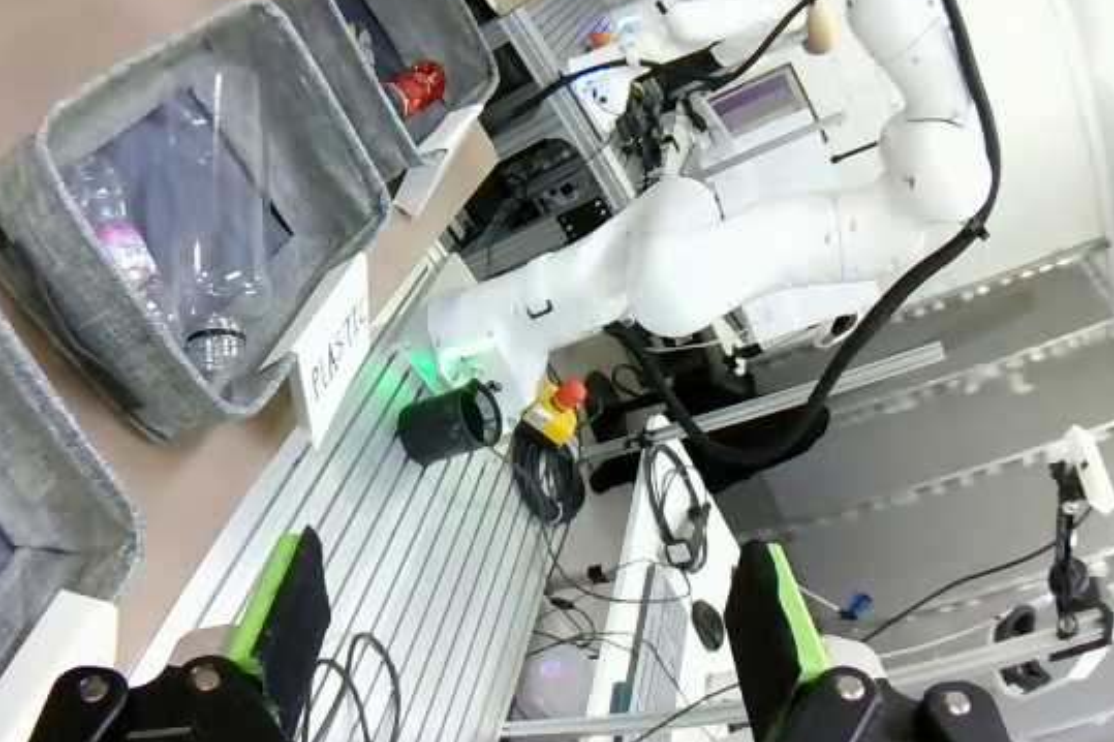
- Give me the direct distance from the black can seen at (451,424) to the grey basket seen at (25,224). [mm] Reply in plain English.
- The estimated distance from the grey basket seen at (25,224) to the black can seen at (451,424) is 591 millimetres.
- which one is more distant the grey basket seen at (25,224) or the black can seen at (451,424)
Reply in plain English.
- Seen from the camera, of the grey basket seen at (25,224) and the black can seen at (451,424) the further one is the black can.
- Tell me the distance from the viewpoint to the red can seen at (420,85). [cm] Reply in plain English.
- The camera is separated from the red can seen at (420,85) by 82.7 centimetres.
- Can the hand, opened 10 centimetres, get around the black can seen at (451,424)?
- yes
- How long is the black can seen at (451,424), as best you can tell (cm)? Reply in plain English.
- The physical length of the black can seen at (451,424) comes to roughly 12.2 centimetres.
